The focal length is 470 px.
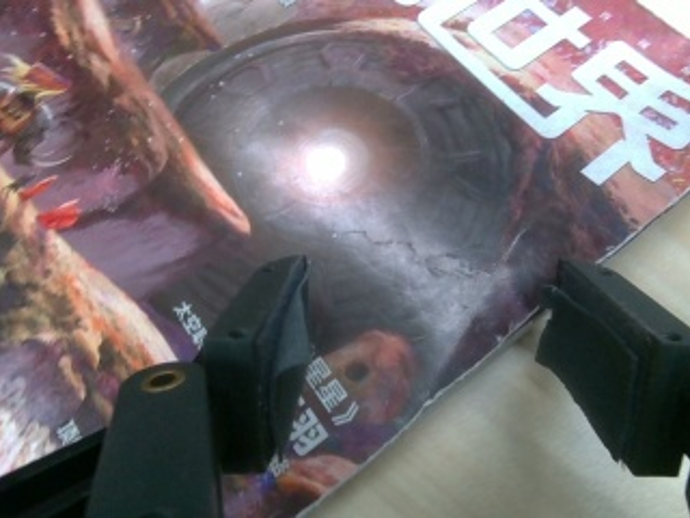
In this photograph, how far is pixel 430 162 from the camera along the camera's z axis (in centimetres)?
11.0

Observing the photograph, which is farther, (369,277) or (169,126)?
(169,126)

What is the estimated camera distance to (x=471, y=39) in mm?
131

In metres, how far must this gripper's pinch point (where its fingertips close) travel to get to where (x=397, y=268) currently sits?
0.015

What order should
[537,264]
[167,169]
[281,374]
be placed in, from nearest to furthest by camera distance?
1. [281,374]
2. [537,264]
3. [167,169]

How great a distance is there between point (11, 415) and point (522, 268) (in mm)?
107

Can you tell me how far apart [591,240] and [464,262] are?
1.27 inches

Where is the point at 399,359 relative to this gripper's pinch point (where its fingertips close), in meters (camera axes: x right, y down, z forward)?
(-0.008, 0.014, -0.018)

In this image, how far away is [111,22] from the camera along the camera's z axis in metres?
0.157

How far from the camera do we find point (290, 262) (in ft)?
0.294

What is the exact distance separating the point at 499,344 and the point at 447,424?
0.090 ft

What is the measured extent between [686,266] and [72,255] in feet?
0.488

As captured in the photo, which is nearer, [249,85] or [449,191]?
[449,191]

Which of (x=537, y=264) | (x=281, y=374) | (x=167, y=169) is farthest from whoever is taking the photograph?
(x=167, y=169)

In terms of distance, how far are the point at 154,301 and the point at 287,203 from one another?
0.035 meters

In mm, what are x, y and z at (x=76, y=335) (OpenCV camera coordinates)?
(-56, 16, 103)

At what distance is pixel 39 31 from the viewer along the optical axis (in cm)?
15.6

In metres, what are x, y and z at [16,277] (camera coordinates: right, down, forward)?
(-0.072, 0.004, 0.110)

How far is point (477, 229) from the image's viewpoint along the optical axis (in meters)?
0.100

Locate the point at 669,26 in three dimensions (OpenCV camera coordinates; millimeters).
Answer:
(102, -73, 138)

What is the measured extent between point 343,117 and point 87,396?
0.280 feet

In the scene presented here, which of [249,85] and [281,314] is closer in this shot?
[281,314]

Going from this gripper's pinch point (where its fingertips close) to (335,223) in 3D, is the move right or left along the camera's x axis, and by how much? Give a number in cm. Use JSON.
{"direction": "left", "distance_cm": 2.1}

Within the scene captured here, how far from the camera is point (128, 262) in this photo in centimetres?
10.8

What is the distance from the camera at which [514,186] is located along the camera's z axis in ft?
0.340

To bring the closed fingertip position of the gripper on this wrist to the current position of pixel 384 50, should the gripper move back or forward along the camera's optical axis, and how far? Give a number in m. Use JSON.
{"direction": "forward", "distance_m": 0.021}

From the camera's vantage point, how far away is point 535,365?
0.104m
